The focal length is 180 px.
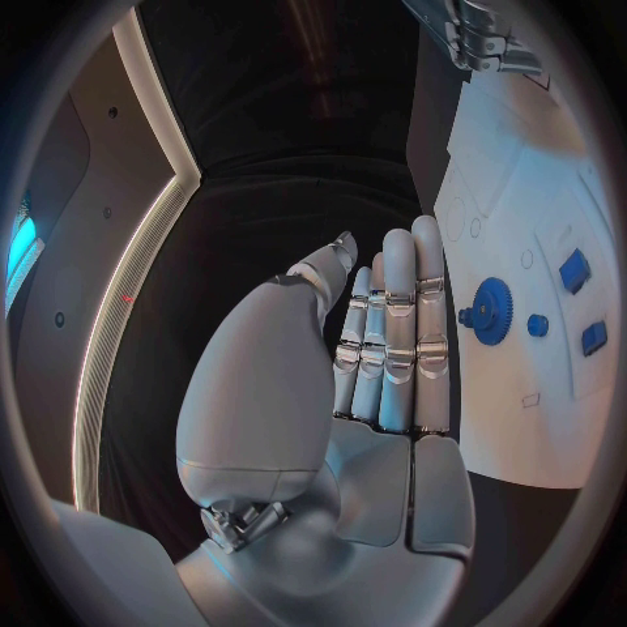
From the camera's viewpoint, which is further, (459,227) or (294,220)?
(294,220)

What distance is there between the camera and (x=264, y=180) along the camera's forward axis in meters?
0.970

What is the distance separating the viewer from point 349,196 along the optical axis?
0.770 m

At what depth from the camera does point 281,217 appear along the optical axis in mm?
820

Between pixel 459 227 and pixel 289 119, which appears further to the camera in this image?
pixel 289 119

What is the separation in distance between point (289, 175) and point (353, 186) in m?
0.405

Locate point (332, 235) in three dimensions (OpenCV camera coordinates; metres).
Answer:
(0.069, -0.266, 0.720)

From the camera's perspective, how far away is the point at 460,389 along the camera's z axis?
0.195 metres

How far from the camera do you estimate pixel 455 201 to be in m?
0.220

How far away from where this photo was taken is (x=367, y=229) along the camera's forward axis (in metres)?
0.690

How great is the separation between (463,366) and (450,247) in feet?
0.542

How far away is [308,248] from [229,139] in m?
1.129

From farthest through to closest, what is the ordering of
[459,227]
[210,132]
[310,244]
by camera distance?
[210,132], [310,244], [459,227]

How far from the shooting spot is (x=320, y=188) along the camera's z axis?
32.52 inches

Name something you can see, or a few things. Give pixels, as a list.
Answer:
- gear (491,312)
- small blue peg (538,325)

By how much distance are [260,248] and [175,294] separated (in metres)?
0.606

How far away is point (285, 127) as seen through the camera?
34.92 inches

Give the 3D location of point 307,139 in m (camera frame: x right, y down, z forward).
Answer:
(-0.052, -0.877, 0.903)
